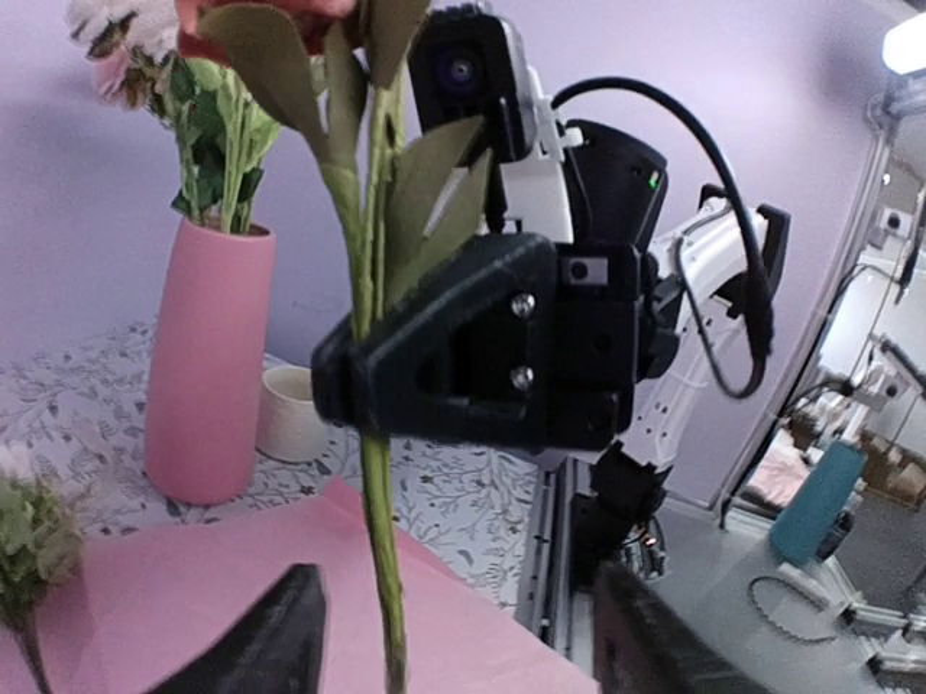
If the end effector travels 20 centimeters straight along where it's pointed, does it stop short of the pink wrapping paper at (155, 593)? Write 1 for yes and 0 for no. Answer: 0
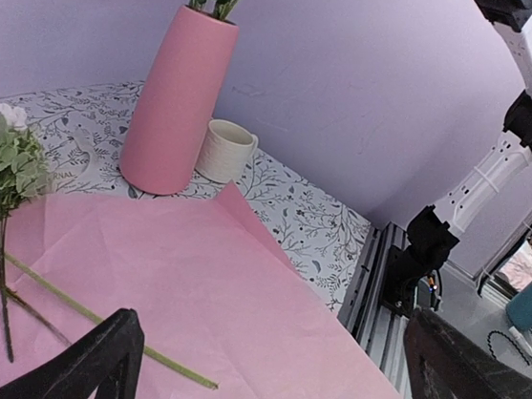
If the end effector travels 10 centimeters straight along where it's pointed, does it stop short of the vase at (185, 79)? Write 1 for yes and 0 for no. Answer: 1
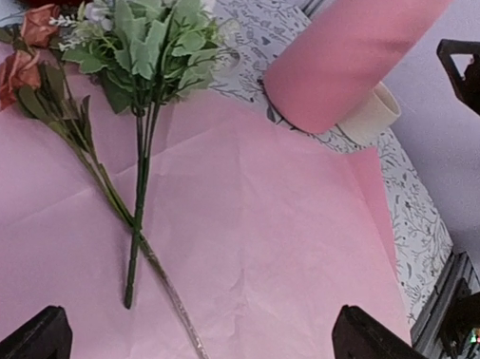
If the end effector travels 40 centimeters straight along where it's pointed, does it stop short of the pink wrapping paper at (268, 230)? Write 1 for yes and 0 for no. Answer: 0
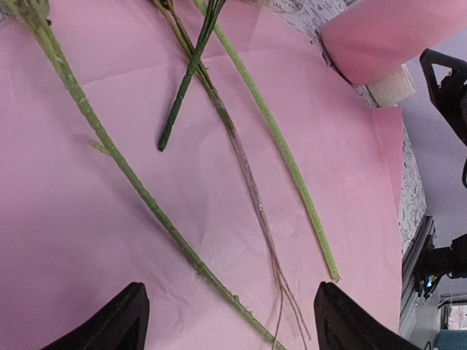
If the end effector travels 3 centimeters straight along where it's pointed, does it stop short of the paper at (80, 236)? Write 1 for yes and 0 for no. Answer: 0
